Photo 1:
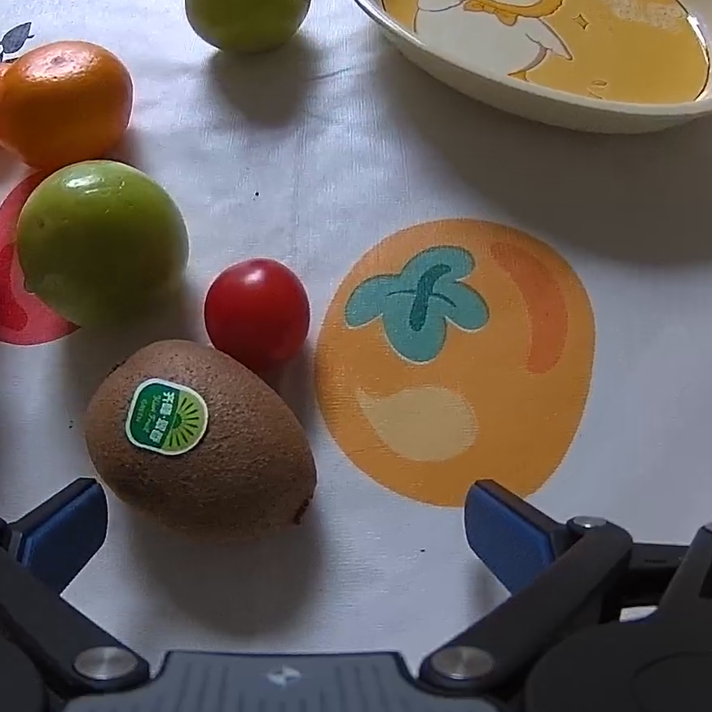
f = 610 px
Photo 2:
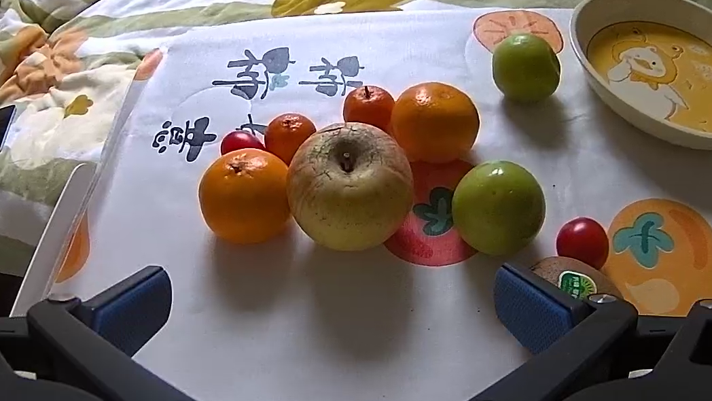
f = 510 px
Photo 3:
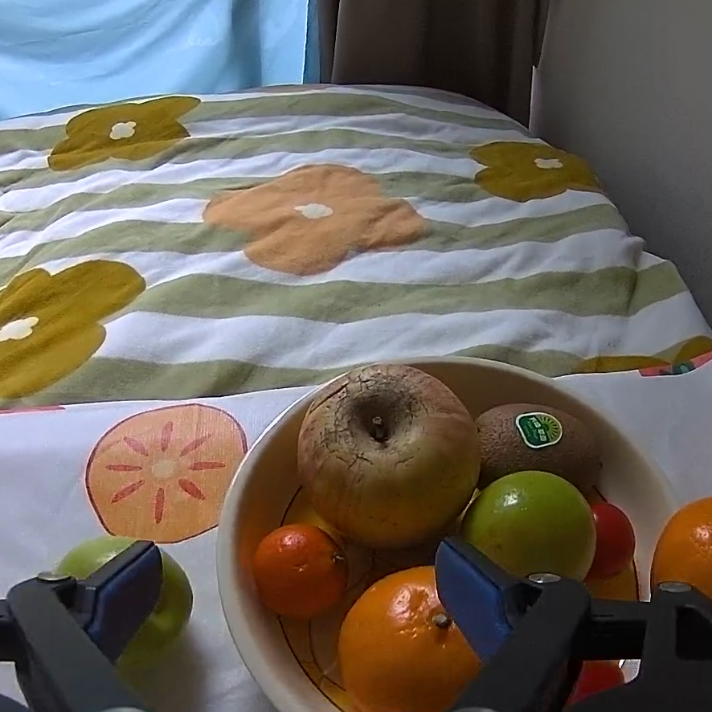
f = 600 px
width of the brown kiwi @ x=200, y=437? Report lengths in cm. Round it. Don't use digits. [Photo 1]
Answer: Six centimetres.
